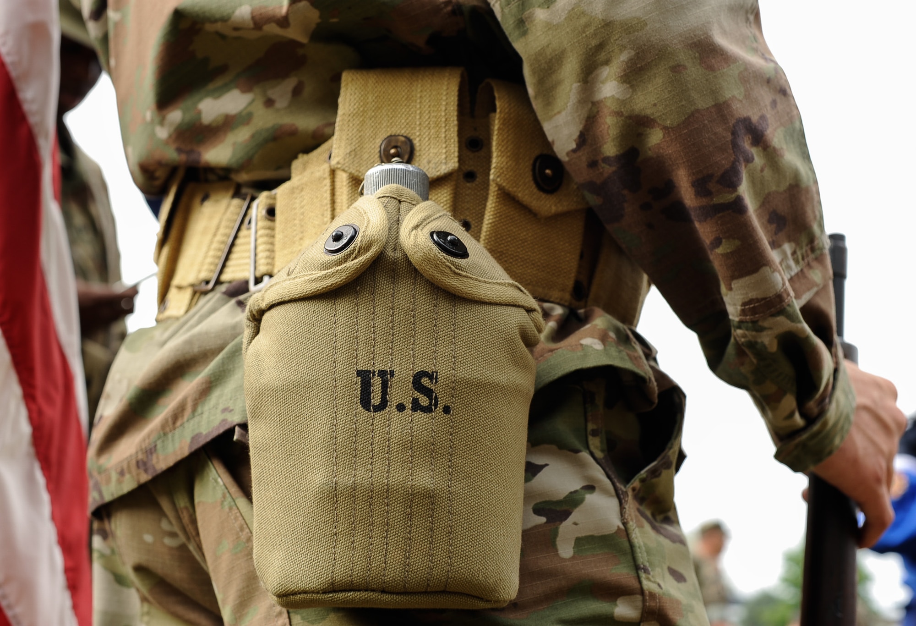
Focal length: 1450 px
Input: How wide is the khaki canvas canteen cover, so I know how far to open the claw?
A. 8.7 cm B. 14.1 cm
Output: B
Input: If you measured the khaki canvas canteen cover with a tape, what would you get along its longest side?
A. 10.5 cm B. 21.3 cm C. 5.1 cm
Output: B
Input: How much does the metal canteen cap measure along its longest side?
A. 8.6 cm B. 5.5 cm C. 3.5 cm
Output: C
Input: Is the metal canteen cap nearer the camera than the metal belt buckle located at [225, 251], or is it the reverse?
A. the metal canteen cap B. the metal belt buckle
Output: A
